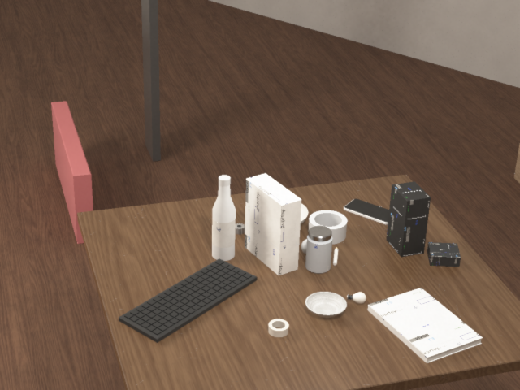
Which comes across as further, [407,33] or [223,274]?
[407,33]

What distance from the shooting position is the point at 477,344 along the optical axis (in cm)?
245.0

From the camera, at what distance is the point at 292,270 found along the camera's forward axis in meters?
2.707

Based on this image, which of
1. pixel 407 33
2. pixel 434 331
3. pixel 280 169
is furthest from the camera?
pixel 407 33

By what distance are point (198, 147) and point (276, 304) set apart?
2376 millimetres

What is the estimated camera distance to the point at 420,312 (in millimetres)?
2530

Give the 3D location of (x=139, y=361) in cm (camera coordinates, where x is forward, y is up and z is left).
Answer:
(235.9, -37.6, 27.3)

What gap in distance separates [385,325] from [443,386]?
975 millimetres

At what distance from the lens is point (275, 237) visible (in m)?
2.649

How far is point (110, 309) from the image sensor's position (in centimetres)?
253.1

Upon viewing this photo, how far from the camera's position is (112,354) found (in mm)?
3477

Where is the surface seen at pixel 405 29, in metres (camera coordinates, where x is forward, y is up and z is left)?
(5.941, 0.942, -0.831)

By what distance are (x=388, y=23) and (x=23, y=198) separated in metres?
2.566

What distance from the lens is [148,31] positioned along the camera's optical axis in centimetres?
446.7

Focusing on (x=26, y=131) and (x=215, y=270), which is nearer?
(x=215, y=270)

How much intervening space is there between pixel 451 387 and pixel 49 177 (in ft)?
6.785

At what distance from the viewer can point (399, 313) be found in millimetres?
2524
